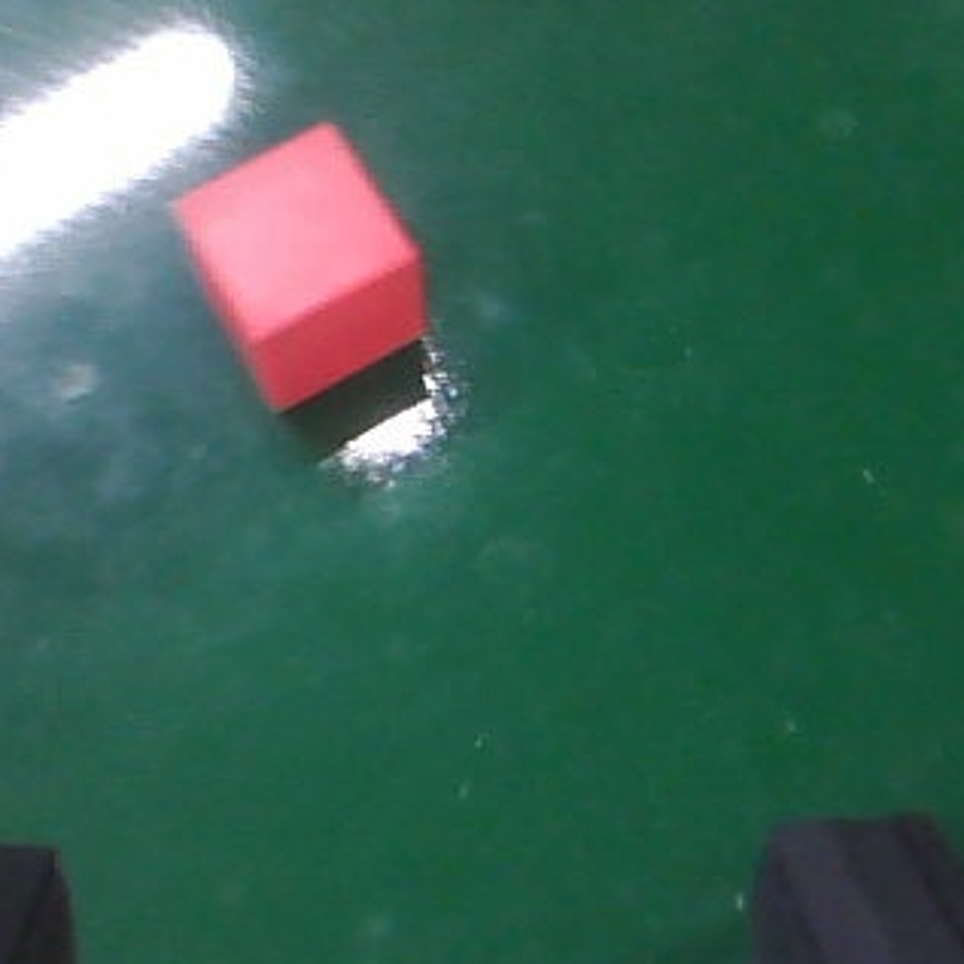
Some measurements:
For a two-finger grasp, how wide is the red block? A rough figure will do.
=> 4 cm
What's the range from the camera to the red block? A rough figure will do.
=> 29 cm
